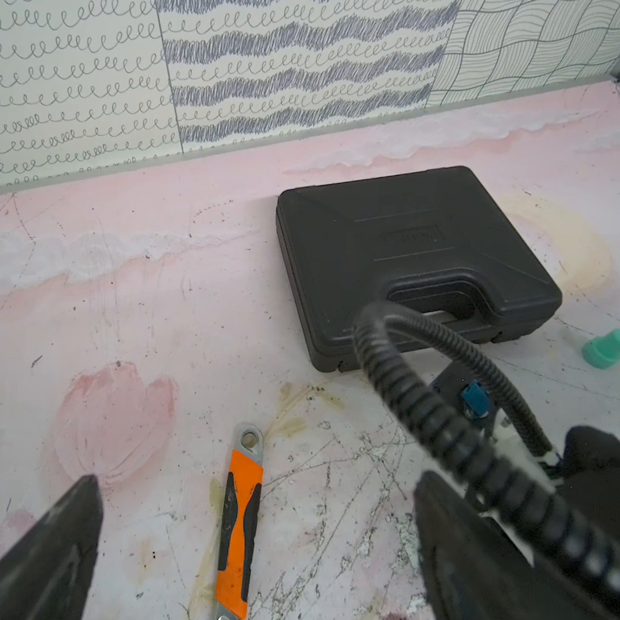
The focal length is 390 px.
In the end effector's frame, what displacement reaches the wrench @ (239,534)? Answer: left 15 mm, down 206 mm, forward 117 mm
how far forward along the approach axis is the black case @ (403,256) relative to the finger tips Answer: 280 mm
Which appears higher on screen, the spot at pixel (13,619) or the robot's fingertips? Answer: the robot's fingertips
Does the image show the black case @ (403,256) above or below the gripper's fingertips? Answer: above
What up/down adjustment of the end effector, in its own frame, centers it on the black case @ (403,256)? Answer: down 67 mm
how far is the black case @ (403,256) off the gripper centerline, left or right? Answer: right 139 mm
